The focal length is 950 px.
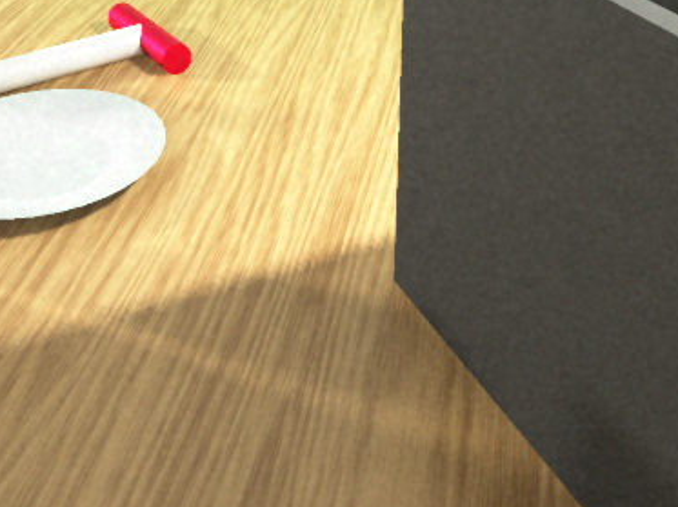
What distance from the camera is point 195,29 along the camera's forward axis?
2.792 ft

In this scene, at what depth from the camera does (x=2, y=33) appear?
2.790 feet

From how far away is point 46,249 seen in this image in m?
0.581

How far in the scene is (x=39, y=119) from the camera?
702 millimetres

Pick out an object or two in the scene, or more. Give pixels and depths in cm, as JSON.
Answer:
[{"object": "plate", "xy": [33, 153], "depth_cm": 66.8}, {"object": "hammer", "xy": [20, 71], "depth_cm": 74.4}]

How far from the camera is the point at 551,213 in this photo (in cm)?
38.3

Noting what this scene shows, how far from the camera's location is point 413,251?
0.518 metres

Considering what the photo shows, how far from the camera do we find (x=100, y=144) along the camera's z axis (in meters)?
0.678

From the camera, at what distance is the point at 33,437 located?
457mm
